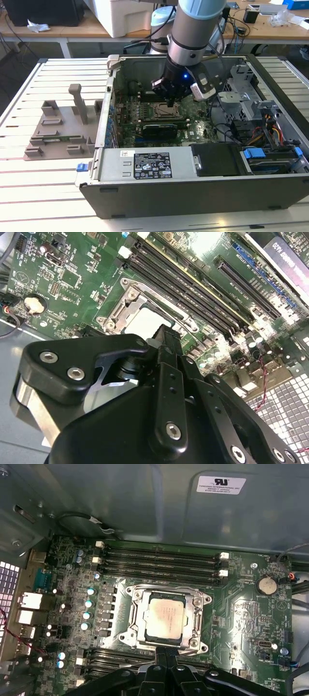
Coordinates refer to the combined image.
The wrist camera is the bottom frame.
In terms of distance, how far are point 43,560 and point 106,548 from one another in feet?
0.247

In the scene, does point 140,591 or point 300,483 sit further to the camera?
point 140,591

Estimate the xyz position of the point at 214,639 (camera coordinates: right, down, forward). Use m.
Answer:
(0.070, 0.065, 0.220)

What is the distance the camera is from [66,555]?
0.250m

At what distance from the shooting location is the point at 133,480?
142 millimetres

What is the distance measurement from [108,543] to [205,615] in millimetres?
152

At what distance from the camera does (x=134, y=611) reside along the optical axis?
8.93 inches

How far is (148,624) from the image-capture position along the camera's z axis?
221mm

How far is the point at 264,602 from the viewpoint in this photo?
0.224 m

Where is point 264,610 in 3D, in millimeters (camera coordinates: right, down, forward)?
(130, 33, 222)

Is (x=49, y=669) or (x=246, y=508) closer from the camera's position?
(x=246, y=508)

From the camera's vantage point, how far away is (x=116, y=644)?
0.740 feet

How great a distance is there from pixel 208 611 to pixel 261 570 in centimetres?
8.3

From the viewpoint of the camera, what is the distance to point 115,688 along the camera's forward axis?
9.2 cm

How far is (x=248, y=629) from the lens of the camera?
0.219 meters

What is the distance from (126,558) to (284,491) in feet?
0.560

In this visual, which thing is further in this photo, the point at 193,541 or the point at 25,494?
the point at 193,541
